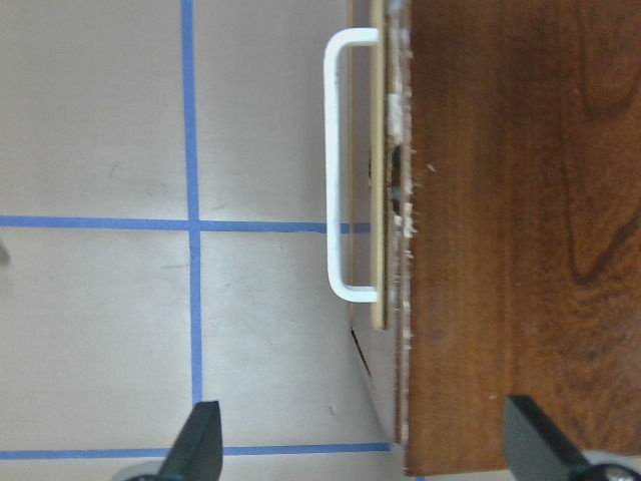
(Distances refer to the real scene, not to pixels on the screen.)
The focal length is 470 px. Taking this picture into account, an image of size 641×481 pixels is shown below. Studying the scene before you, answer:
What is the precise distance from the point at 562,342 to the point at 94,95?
416 mm

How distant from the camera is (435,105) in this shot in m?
0.23

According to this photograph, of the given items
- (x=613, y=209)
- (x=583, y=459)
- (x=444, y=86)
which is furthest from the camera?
(x=613, y=209)

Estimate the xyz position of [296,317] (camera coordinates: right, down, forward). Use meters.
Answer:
(-0.032, 0.078, 0.472)

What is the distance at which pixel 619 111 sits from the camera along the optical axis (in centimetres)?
23.8

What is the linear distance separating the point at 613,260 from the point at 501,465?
135mm

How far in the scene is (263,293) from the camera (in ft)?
1.52

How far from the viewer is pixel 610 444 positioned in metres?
0.28

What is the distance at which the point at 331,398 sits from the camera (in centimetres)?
49.3

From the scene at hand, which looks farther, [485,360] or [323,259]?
[323,259]

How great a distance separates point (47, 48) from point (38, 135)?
0.248ft

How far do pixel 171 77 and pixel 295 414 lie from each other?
0.35 metres

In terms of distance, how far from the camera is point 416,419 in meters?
0.26

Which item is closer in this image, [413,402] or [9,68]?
[413,402]

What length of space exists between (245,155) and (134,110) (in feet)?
0.35

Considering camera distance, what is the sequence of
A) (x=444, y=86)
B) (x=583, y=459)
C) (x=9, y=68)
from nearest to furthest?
1. (x=583, y=459)
2. (x=444, y=86)
3. (x=9, y=68)

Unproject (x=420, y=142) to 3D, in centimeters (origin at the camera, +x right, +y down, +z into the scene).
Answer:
(4.5, -4.8, 23.1)

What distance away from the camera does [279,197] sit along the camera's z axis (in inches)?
17.71

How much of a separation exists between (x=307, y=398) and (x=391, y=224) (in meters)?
0.29

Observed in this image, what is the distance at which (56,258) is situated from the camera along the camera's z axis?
17.31 inches

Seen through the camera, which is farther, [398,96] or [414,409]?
[414,409]

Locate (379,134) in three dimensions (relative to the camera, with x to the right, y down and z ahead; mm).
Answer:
(27, -57, 255)

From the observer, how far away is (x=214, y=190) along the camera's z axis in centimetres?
44.2
